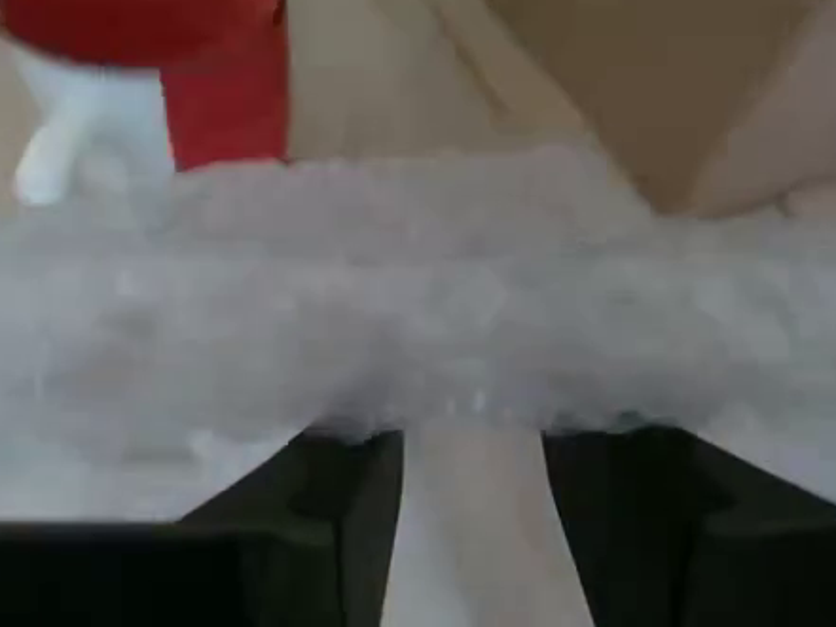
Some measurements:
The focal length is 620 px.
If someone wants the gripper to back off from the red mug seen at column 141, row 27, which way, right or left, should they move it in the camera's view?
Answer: Right.
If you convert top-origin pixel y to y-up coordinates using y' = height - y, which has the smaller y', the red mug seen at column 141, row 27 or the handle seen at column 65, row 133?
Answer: The handle.
